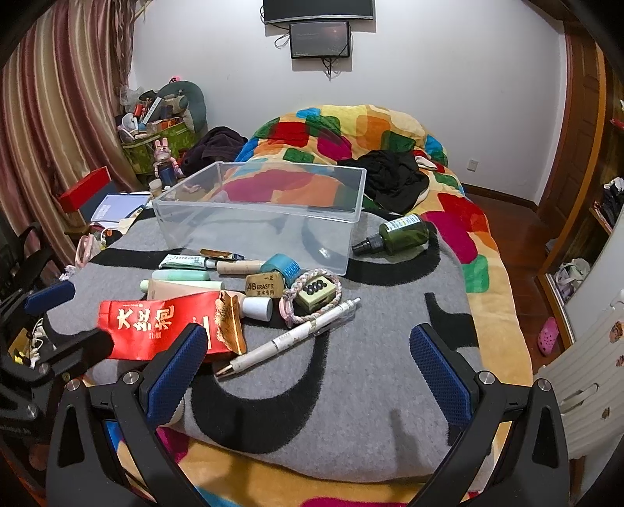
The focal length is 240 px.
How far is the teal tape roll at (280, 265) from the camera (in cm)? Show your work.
Actual size ≈ 3.3 cm
Opposite edges: (266, 260), (297, 277)
Size in the image = √((297 - 266)² + (277 - 260)²) = 35 px
Depth = focal length · actual size / size in the image = 240 · 3.3 / 35 = 22.6 cm
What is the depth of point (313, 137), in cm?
81.7
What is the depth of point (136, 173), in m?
1.561
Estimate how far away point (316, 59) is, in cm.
123.8
